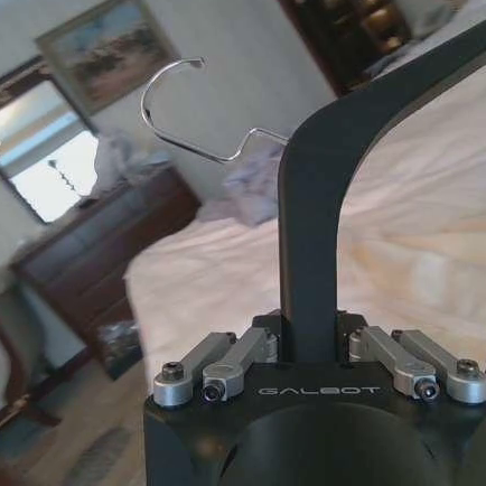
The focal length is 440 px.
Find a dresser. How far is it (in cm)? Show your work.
Pixel: (74, 267)
Opposite edges: (62, 320), (194, 197)
Apparent span = sqrt((194 - 62)**2 + (320 - 197)**2) = 180 px
Physical span ~ 111.7 cm
Distance = focal length * physical span / apparent span = 440 * 111.7 / 180 = 273.0 cm
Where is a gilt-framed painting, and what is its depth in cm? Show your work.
Pixel: (104, 52)
Opposite edges: (59, 80), (154, 21)
Apparent span = sqrt((154 - 59)**2 + (80 - 21)**2) = 112 px
Physical span ~ 81.2 cm
Distance = focal length * physical span / apparent span = 440 * 81.2 / 112 = 319.0 cm
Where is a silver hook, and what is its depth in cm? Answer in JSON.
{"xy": [196, 63], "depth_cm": 339.6}
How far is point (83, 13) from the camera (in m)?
3.090
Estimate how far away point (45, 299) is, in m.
2.672
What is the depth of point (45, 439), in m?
2.419
